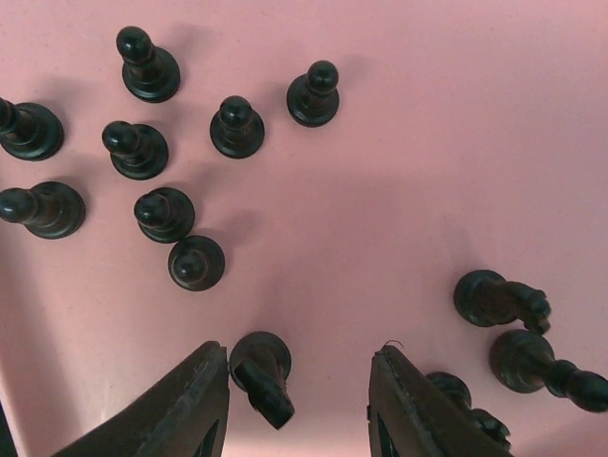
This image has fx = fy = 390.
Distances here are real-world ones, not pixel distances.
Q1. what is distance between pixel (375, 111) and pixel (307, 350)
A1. 7.6 cm

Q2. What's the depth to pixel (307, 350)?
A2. 11.6 cm

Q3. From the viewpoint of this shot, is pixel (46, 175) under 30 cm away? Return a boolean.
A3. true

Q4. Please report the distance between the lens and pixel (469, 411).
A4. 10.2 cm

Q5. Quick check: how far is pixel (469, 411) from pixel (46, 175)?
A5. 13.2 cm

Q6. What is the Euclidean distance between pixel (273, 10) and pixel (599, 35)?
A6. 11.1 cm

